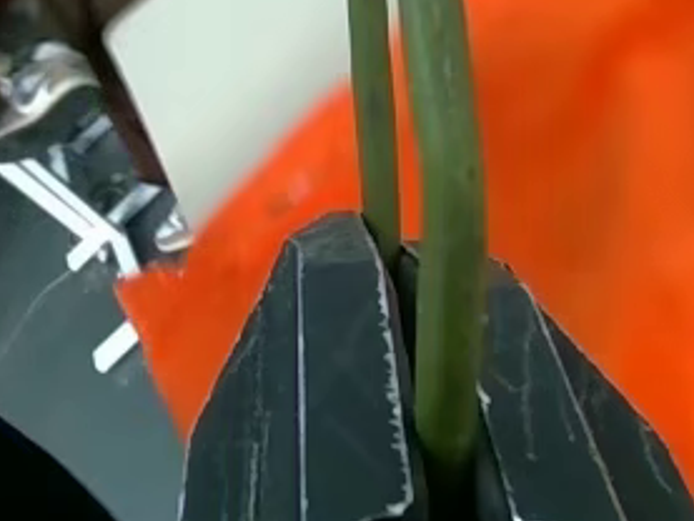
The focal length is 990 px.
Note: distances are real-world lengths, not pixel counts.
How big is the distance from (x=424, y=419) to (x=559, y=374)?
0.033ft

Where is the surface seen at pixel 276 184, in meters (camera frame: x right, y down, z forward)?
(-0.030, -0.033, 0.423)

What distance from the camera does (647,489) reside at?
6.4 centimetres

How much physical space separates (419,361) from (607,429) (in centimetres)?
1.3

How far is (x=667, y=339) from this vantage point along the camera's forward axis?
0.254 metres

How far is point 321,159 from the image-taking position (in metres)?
0.415

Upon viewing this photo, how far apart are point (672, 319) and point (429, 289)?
20.5 cm

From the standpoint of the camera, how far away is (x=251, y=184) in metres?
0.436

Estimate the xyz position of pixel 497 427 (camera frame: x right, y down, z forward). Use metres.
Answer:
(0.010, 0.011, 0.065)

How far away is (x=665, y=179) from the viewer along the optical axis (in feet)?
0.953

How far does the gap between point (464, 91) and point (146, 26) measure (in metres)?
0.671

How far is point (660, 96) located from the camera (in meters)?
0.312

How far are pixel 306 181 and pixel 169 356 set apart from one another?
9.0 cm

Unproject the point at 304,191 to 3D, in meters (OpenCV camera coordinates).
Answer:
(-0.018, -0.029, 0.406)

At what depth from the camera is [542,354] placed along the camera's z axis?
0.231 feet

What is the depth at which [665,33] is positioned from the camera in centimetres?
32.4

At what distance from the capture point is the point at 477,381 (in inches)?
2.66
